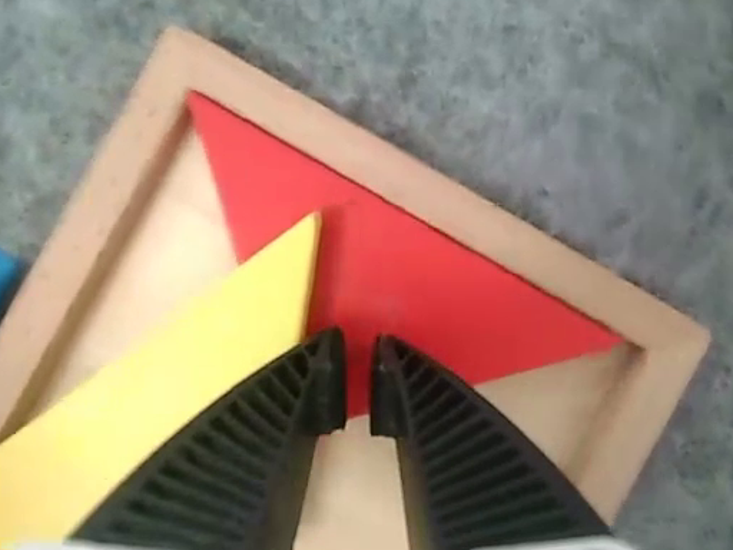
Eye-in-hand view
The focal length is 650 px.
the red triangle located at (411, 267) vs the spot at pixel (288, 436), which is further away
The red triangle located at (411, 267), I'd say.
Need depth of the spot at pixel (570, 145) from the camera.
Maybe 13.9 cm.
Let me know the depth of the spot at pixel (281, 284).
Approximately 12.7 cm.
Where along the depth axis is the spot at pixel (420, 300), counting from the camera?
I'd estimate 13.3 cm.
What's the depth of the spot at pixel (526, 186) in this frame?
Its depth is about 14.0 cm.
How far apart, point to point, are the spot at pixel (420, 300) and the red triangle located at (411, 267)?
Approximately 0.7 cm.
